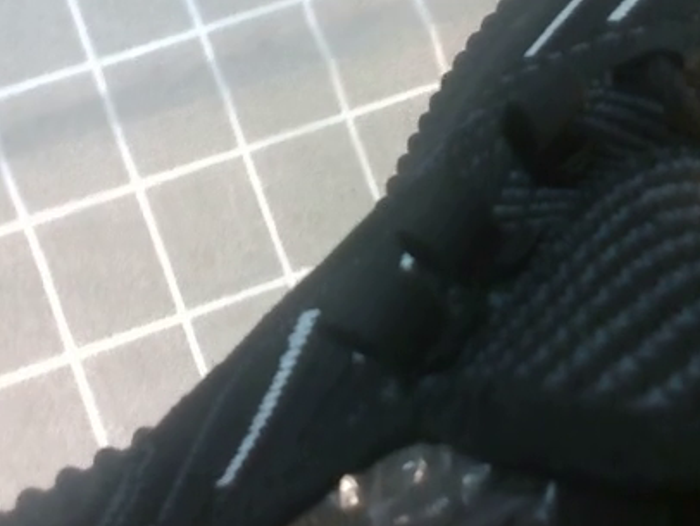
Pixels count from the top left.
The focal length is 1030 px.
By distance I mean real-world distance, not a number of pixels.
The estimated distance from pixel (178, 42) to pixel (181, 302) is 9.3 centimeters.
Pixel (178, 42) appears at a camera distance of 37.0 centimeters.
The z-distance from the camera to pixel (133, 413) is 35.1 centimeters.
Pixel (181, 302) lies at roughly 35.8 centimeters from the camera.
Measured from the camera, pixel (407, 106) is 37.5 centimeters away.
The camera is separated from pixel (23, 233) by 35.6 centimeters.
